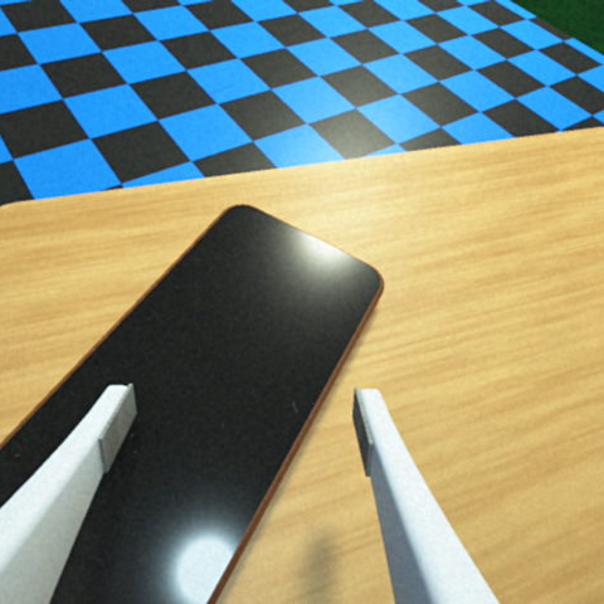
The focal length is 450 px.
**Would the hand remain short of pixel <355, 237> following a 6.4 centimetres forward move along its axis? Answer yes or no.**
yes

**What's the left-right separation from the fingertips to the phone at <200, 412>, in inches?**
left 0.5

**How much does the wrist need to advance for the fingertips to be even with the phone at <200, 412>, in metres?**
0.006

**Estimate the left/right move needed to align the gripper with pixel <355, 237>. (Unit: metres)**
right 0.042

